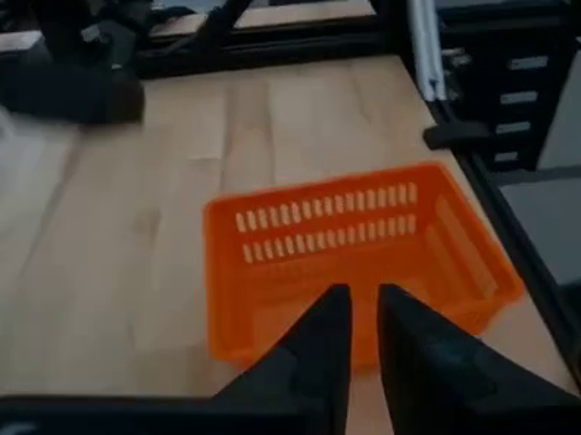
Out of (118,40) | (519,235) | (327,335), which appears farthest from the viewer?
(118,40)

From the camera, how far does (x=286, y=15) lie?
25.14 inches

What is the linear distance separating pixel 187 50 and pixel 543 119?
17.70 inches

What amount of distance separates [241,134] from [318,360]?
0.397 m

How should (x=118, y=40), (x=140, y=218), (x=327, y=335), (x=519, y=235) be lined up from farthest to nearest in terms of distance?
(x=118, y=40), (x=140, y=218), (x=519, y=235), (x=327, y=335)

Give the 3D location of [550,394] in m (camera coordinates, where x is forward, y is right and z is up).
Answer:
(0.058, 0.033, -0.023)

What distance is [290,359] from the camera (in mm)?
69

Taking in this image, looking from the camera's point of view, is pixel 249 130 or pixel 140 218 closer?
pixel 140 218

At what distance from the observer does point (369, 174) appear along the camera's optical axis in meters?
0.297

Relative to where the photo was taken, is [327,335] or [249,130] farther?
[249,130]

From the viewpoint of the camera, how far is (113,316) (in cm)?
30.9

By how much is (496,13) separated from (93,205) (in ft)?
1.631

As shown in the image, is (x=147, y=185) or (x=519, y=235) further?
(x=147, y=185)

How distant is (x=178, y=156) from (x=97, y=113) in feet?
0.900

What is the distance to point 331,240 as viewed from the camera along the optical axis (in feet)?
1.044

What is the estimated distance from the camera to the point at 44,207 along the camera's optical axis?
39.8 centimetres

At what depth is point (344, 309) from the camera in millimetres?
90

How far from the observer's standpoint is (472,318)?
228 mm

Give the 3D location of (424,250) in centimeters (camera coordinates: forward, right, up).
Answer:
(31.7, 9.1, -2.2)

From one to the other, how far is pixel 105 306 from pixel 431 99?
348 millimetres

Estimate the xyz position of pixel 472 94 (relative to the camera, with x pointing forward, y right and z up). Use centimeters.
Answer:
(56.6, 22.3, 15.0)

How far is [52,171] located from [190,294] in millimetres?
209

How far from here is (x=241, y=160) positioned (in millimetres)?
420
